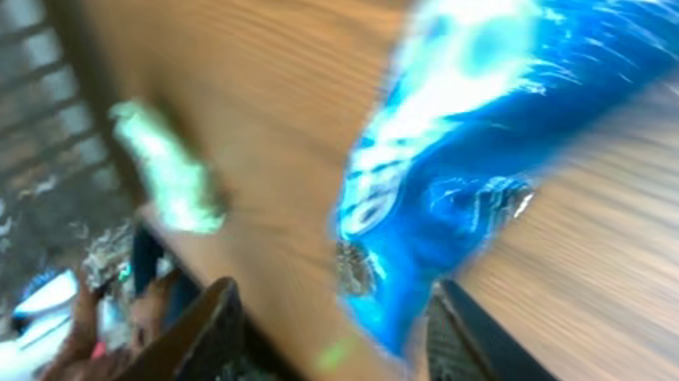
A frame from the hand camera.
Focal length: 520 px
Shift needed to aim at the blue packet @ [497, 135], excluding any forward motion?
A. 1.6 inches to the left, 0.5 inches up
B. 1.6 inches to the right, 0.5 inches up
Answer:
B.
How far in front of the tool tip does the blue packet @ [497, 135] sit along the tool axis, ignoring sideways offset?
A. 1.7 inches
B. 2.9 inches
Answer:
A.
